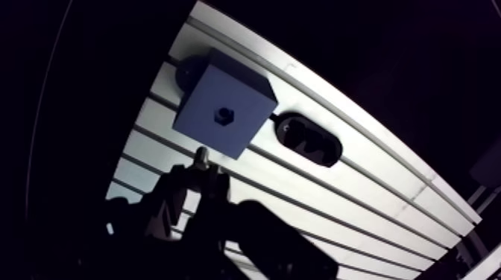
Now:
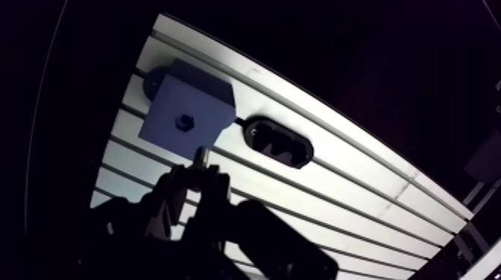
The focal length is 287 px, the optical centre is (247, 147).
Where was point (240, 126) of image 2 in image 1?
[273, 121]
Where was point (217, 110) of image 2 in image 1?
[259, 105]
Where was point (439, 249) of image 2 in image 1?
[446, 250]
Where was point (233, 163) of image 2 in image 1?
[262, 159]
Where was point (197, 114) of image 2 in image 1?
[238, 107]
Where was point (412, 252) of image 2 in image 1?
[421, 253]
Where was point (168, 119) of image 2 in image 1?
[207, 111]
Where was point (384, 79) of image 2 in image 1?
[395, 79]
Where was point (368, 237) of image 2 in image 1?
[382, 237]
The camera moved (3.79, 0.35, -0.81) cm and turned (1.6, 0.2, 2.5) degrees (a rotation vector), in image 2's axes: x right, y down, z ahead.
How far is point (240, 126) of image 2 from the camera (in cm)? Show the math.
In image 1: (273, 121)
Lens distortion: small
With the camera's turn undone = (273, 121) rotated by (-1.6, -0.2, -2.5) degrees = (271, 128)
Shift in x = 271 − 240 = 31 px
Pixels from centre = 271 − 247 = 24 px
Depth = (focal length × move right − pixels from centre × move ahead) / shift = (287 × 3.79 − 24 × (-0.81)) / 31 = (1087.73 − (-19.44)) / 31 = 1107.17 / 31 = 35.7 cm
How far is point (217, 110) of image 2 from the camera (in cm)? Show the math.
In image 1: (259, 105)
Lens distortion: small
With the camera's turn undone = (259, 105) rotated by (-1.6, -0.2, -2.5) degrees = (256, 113)
Shift in x = 256 − 217 = 39 px
Pixels from centre = 256 − 247 = 9 px
Depth = (focal length × move right − pixels from centre × move ahead) / shift = (287 × 3.79 − 9 × (-0.81)) / 39 = (1087.73 − (-7.29)) / 39 = 1095.02 / 39 = 28.1 cm
